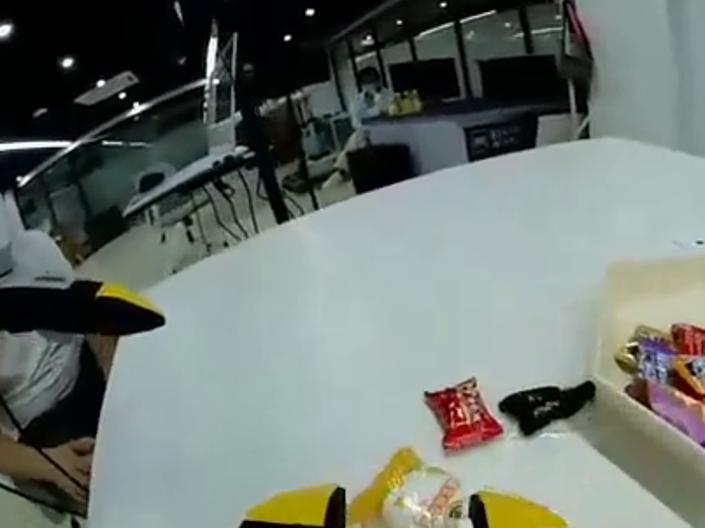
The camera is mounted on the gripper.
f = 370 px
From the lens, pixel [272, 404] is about 23 centimeters away.
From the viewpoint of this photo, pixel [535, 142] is 211 centimeters away.
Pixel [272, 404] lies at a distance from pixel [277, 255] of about 27 centimeters.
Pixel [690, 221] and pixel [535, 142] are 209 centimeters apart.
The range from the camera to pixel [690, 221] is 31 centimeters.
